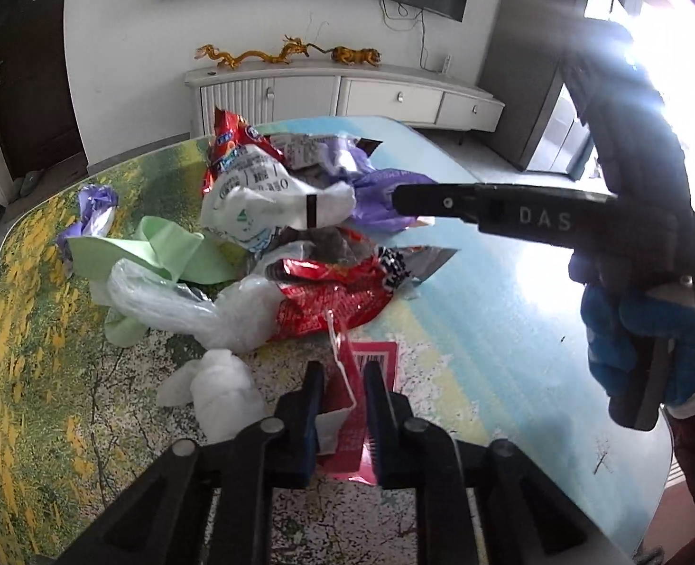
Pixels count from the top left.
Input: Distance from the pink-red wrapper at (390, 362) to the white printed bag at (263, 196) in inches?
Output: Approximately 4.0 inches.
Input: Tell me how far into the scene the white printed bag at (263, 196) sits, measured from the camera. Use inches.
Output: Approximately 5.4 inches.
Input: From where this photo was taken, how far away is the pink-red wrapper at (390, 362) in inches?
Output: Approximately 5.2 inches.
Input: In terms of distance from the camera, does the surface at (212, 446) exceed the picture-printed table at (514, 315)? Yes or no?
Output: No.
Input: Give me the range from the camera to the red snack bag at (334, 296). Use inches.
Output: Approximately 6.0 inches.
